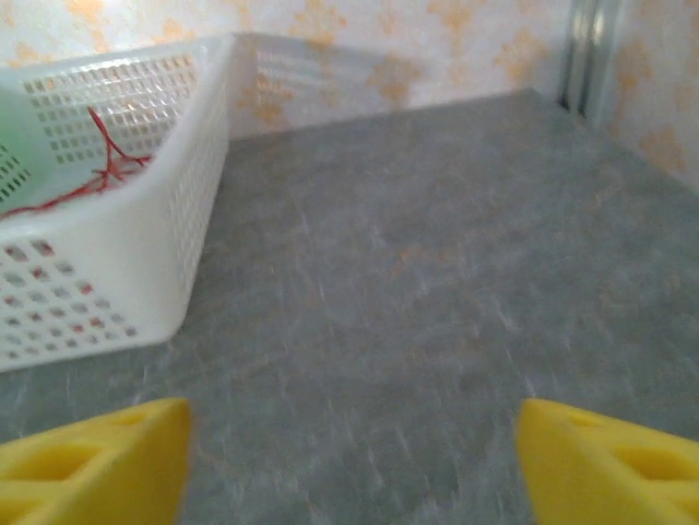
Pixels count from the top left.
The camera's distance to the point at (560, 463) comes out to seventy-seven millimetres.
The camera's distance to the point at (189, 56) comes out to four hundred fifteen millimetres.
The camera's distance to the point at (481, 254) comes out to two hundred sixty-eight millimetres.
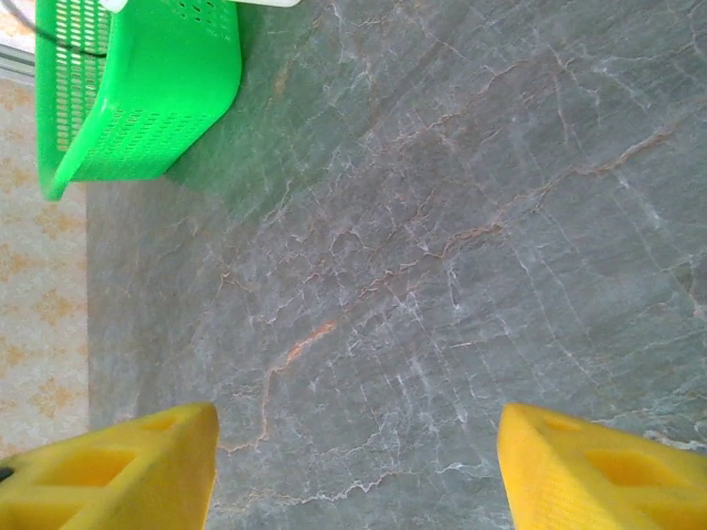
The camera's distance to the point at (415, 127) comes out to two hundred five millimetres.
The camera's distance to the point at (688, 349) comes out to one hundred twenty-seven millimetres.
The camera's distance to the point at (9, 205) comes out to six hundred seventy-six millimetres.
